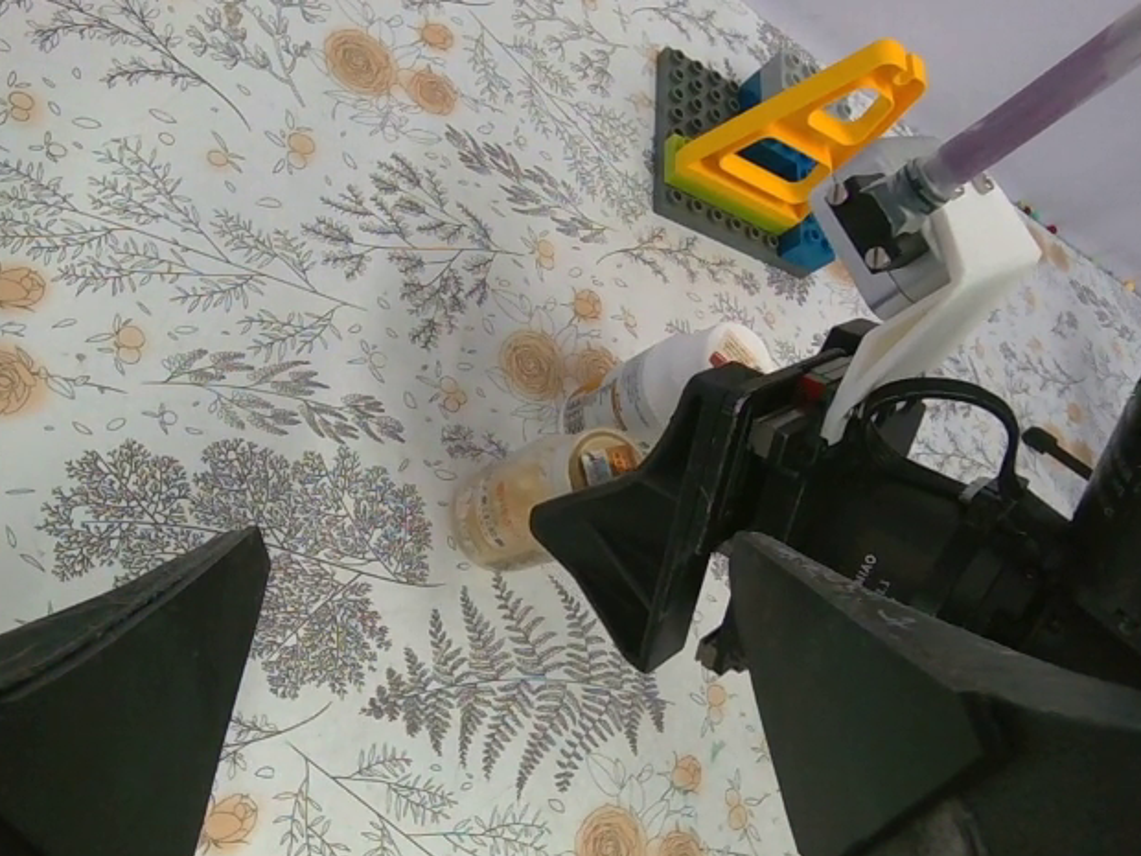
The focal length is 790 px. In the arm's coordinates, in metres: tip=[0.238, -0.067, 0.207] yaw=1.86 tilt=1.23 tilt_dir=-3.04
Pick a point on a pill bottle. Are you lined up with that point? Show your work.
Pill bottle: pixel (558, 464)
Spot straight below the gripper: (265, 630)
Offset right in the picture ≈ 0.088 m
Offset up in the picture ≈ 0.060 m
Picture right, in the arm's axes = (cos(yaw), sin(yaw)) = (cos(1.86), sin(1.86)) = (-0.285, 0.958)
Picture up, in the arm's axes = (-sin(yaw), cos(yaw)) = (-0.958, -0.285)
Move = offset right × picture right + offset up × picture up = 0.088 × (-0.285, 0.958) + 0.060 × (-0.958, -0.285) = (-0.083, 0.067) m
New position = tip + move = (0.238, -0.067) + (-0.083, 0.067) = (0.155, 0.000) m
Length of the move = √((-0.083)² + 0.067²) = 0.107 m
Lined up (within 0.02 m)? 0.107 ≥ 0.02, so no
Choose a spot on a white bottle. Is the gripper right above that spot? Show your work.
White bottle: pixel (630, 404)
Spot straight below the gripper: (265, 630)
Offset right in the picture ≈ 0.139 m
Offset up in the picture ≈ 0.102 m
Picture right, in the arm's axes = (cos(yaw), sin(yaw)) = (cos(1.86), sin(1.86)) = (-0.285, 0.958)
Picture up, in the arm's axes = (-sin(yaw), cos(yaw)) = (-0.958, -0.285)
Move = offset right × picture right + offset up × picture up = 0.139 × (-0.285, 0.958) + 0.102 × (-0.958, -0.285) = (-0.137, 0.104) m
New position = tip + move = (0.238, -0.067) + (-0.137, 0.104) = (0.101, 0.037) m
Length of the move = √((-0.137)² + 0.104²) = 0.172 m
Lined up (within 0.02 m)? 0.172 ≥ 0.02, so no
